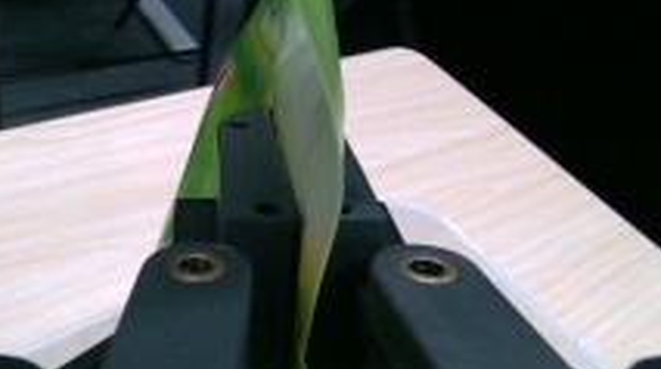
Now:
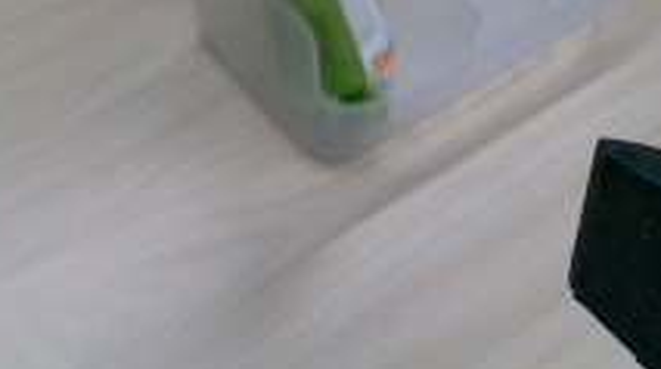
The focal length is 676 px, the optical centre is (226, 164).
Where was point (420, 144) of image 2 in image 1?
out of view
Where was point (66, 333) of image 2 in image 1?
out of view
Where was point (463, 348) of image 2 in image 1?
out of view
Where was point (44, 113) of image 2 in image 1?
out of view
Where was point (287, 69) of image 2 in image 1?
out of view
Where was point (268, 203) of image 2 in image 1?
out of view
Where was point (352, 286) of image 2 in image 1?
out of view
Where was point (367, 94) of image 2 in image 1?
out of view
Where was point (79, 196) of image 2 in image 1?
out of view
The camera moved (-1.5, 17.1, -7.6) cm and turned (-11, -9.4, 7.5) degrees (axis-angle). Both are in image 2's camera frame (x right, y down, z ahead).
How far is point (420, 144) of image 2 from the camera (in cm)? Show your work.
Same point in image 1: out of view, so can't triangulate
Estimated depth ~ 34.0 cm
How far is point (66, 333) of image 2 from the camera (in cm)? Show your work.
Same point in image 1: out of view, so can't triangulate
Estimated depth ~ 28.4 cm
